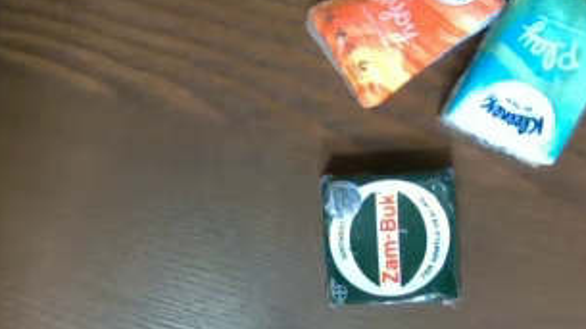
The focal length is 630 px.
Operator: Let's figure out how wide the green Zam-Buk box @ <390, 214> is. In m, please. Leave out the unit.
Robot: 0.06
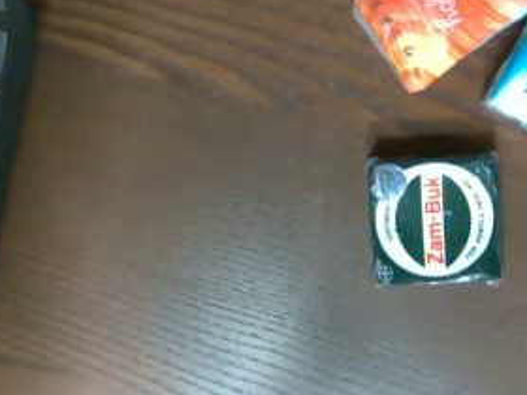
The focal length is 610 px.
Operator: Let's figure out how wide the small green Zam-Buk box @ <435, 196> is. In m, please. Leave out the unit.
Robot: 0.06
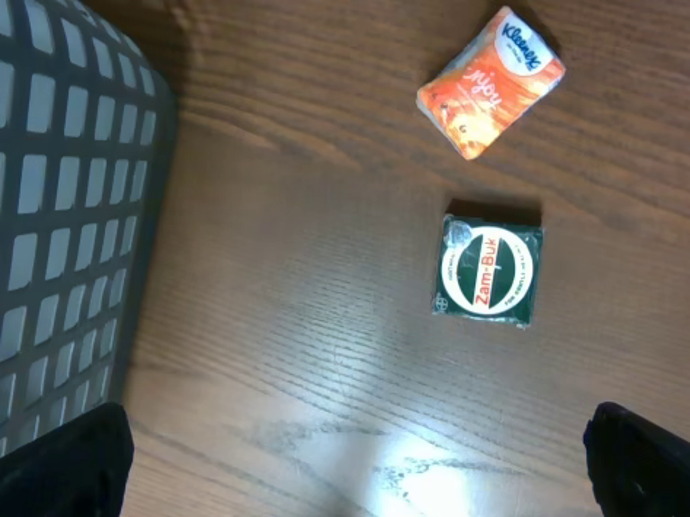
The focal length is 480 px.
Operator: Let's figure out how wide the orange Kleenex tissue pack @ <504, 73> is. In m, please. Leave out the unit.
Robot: 0.05
